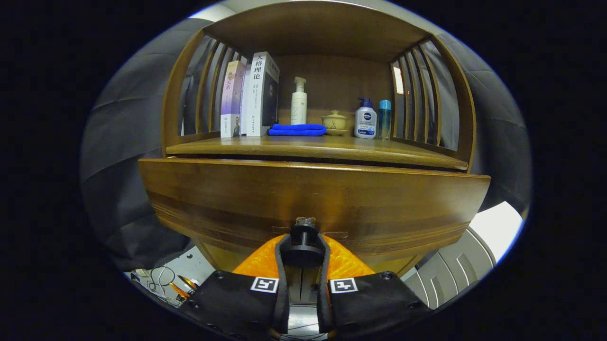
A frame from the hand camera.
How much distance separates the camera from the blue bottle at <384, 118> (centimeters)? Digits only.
38.6

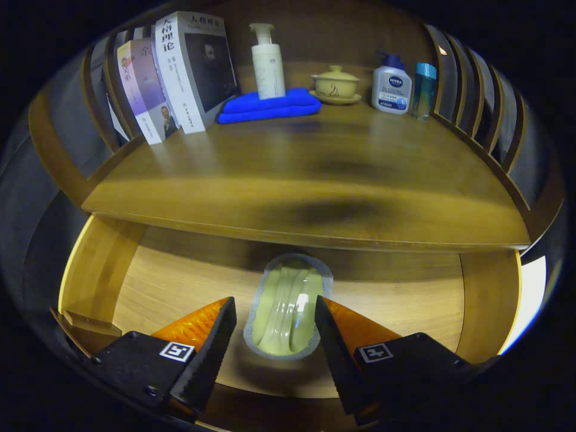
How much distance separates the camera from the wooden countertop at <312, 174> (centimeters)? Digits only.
14.6

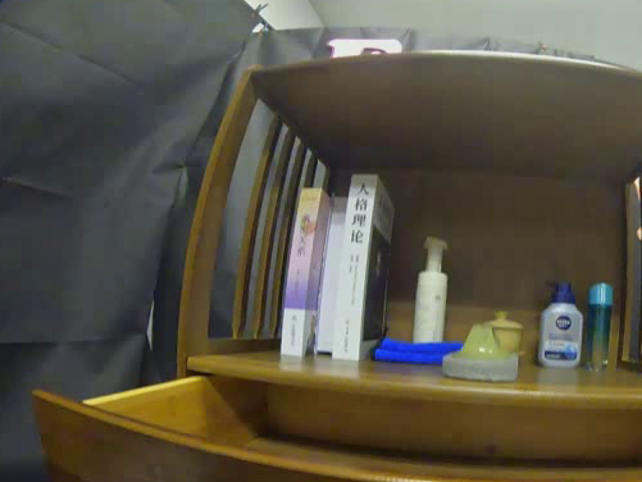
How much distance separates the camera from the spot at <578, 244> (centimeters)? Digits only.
61.2

